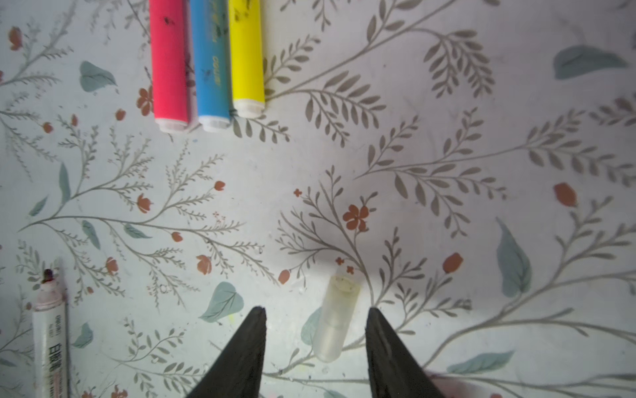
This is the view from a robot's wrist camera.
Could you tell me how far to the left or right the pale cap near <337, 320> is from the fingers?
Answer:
0.5 in right
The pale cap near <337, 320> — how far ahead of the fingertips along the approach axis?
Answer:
around 0.5 in
